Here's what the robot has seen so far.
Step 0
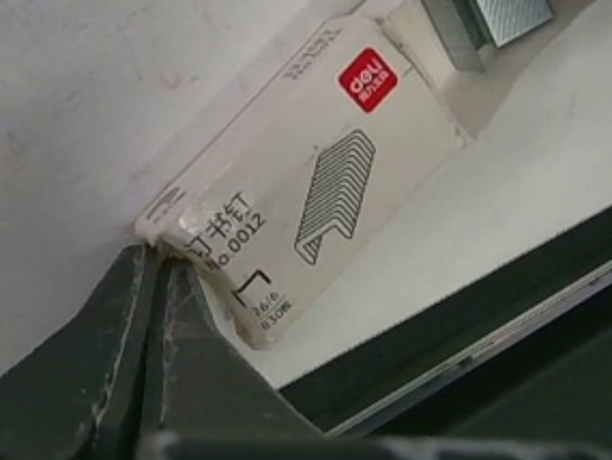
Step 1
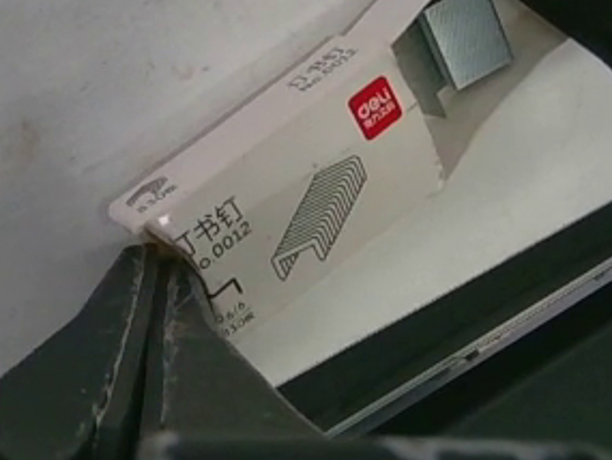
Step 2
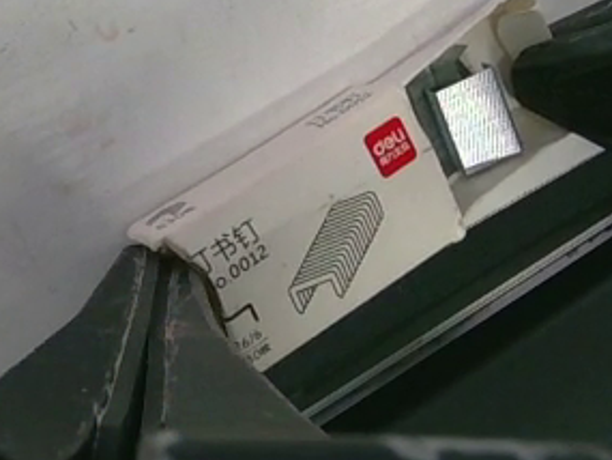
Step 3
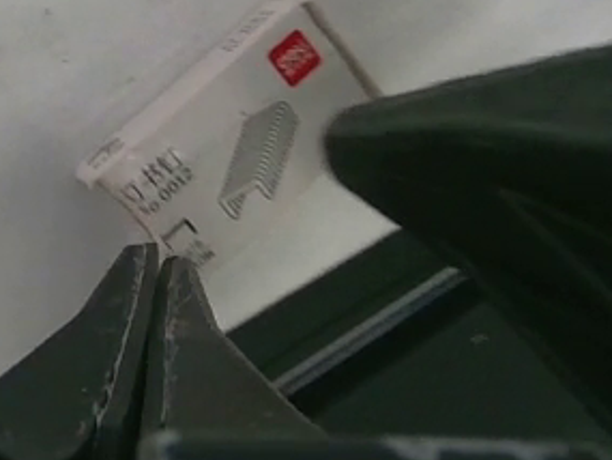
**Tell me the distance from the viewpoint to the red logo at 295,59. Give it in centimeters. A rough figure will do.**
16 cm

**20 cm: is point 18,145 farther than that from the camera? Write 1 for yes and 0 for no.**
0

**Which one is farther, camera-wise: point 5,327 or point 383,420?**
point 383,420

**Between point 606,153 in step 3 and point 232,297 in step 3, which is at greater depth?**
point 232,297 in step 3

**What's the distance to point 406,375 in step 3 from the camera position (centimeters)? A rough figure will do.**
22 cm

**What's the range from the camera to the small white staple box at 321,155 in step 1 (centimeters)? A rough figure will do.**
14 cm

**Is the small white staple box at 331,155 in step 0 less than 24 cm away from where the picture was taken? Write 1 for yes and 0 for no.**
1

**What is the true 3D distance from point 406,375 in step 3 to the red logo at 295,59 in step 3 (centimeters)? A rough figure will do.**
9 cm

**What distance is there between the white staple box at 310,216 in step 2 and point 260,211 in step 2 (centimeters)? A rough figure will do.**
1 cm

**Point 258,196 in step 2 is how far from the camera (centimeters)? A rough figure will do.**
14 cm

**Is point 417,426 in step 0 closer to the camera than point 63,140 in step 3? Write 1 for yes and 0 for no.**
0

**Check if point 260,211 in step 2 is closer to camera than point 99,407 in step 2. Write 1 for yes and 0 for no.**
0

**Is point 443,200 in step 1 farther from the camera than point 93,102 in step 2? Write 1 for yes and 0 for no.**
1

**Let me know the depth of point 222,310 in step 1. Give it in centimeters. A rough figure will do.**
14 cm

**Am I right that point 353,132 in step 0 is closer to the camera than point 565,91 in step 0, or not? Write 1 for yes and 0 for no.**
1

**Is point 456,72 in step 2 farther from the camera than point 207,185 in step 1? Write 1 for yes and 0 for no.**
1

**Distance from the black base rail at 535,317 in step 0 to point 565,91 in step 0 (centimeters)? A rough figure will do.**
6 cm

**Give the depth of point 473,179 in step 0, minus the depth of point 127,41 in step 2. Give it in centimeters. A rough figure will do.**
4 cm

